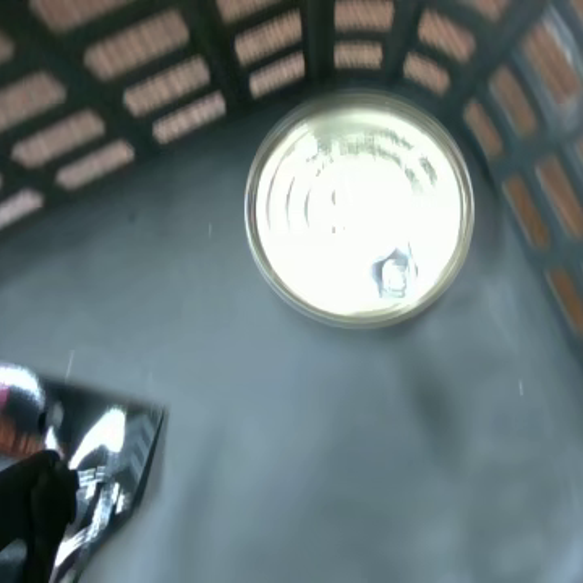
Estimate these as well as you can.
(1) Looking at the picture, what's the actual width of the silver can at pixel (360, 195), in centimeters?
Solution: approximately 8.4 cm
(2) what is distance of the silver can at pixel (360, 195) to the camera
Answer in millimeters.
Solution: approximately 198 mm
